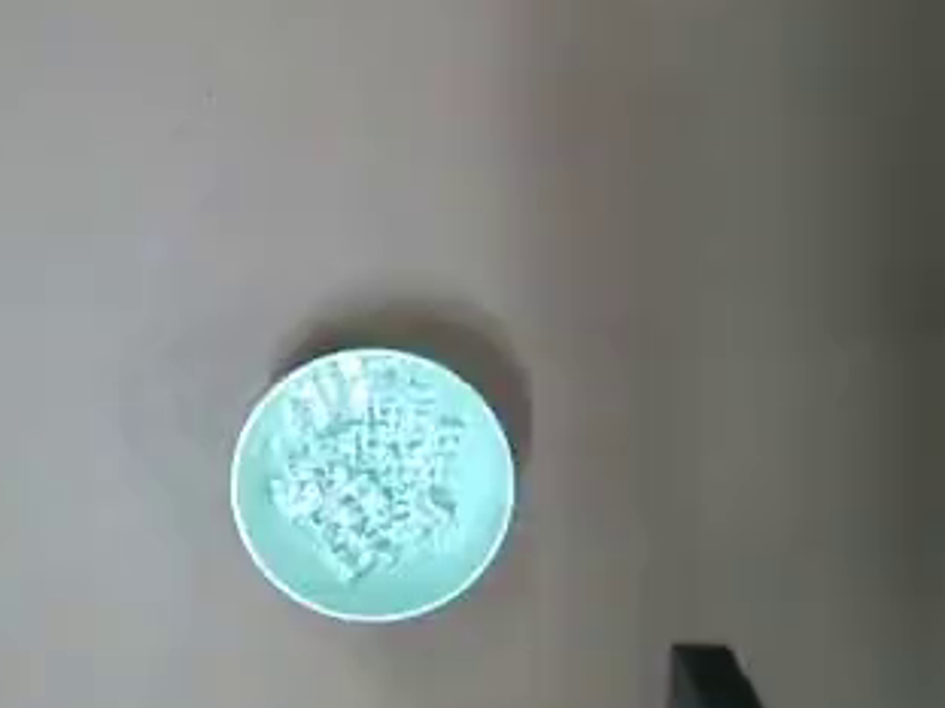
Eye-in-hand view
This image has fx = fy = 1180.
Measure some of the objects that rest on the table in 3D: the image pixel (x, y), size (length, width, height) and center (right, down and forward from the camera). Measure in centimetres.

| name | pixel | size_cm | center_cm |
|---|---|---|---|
| light green cup | [481, 475] | [13.5, 13.1, 4.2] | [-5.0, 6.4, 60.1] |

